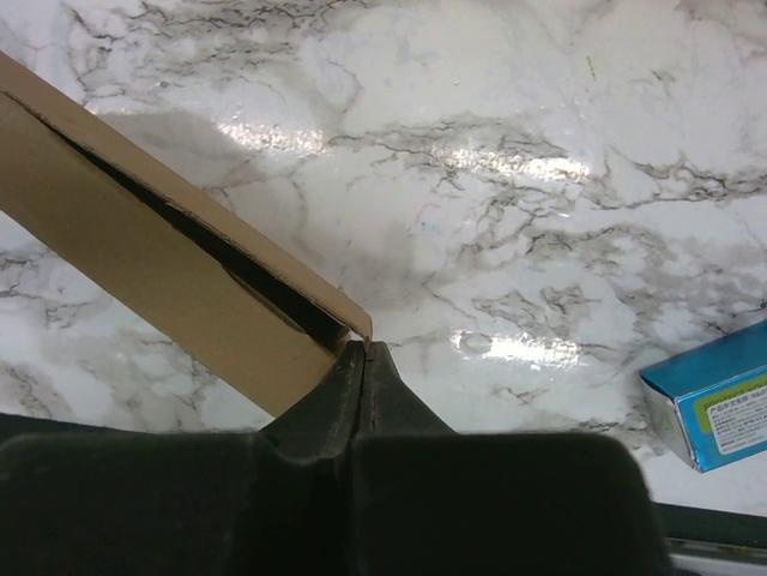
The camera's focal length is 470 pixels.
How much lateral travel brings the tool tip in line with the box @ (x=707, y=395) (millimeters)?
Right: 179 millimeters
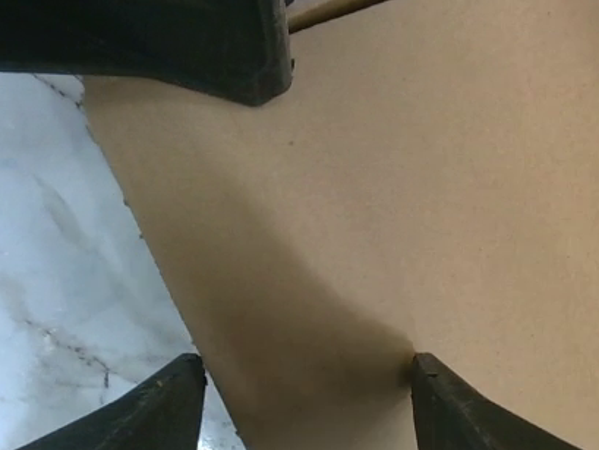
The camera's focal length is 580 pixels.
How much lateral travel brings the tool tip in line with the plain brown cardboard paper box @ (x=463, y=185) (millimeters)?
Right: 41 millimeters
